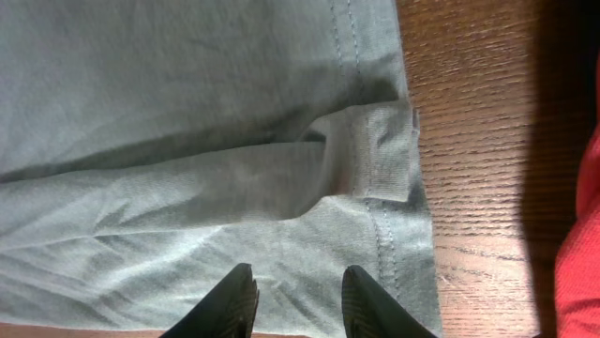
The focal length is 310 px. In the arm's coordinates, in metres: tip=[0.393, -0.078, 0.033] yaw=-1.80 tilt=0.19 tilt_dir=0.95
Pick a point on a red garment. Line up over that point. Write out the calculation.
Red garment: pixel (577, 259)
Where the gripper would land: (313, 219)
Gap right in the picture ≈ 0.091 m
Gap up in the picture ≈ 0.004 m
Picture right, in the arm's axes = (cos(yaw), sin(yaw)) = (cos(-1.80), sin(-1.80)) = (-0.227, -0.974)
Picture up, in the arm's axes = (-sin(yaw), cos(yaw)) = (0.974, -0.227)
Move = gap right × picture right + gap up × picture up = 0.091 × (-0.227, -0.974) + 0.004 × (0.974, -0.227) = (-0.017, -0.090) m
New position = tip + move = (0.393, -0.078) + (-0.017, -0.090) = (0.376, -0.168) m
Length of the move = √((-0.017)² + (-0.090)²) = 0.092 m
Lined up before the move (within 0.02 m)? 0.092 ≥ 0.02, so no
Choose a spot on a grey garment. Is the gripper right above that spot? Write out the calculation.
Grey garment: pixel (209, 128)
Where the gripper would land: (313, 219)
Gap right in the picture ≈ -0.045 m
Gap up in the picture ≈ 0.037 m
Picture right, in the arm's axes = (cos(yaw), sin(yaw)) = (cos(-1.80), sin(-1.80)) = (-0.227, -0.974)
Picture up, in the arm's axes = (-sin(yaw), cos(yaw)) = (0.974, -0.227)
Move = gap right × picture right + gap up × picture up = -0.045 × (-0.227, -0.974) + 0.037 × (0.974, -0.227) = (0.046, 0.035) m
New position = tip + move = (0.393, -0.078) + (0.046, 0.035) = (0.439, -0.043) m
Length of the move = √(0.046² + 0.035²) = 0.058 m
Lined up (within 0.02 m)? 0.058 ≥ 0.02, so no
